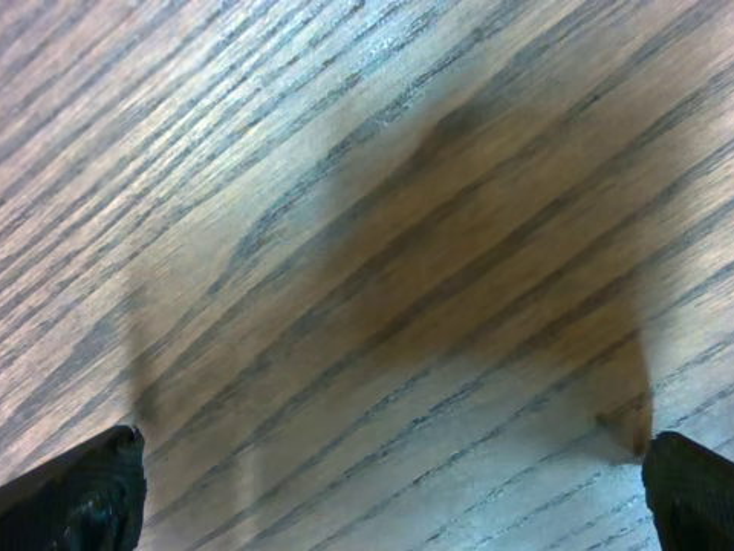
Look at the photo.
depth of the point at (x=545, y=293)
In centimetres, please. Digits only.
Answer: 9.0
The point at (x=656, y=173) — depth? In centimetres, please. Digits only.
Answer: 8.2
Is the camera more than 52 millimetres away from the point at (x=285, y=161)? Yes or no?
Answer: yes
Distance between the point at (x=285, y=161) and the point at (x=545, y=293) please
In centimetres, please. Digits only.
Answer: 5.3
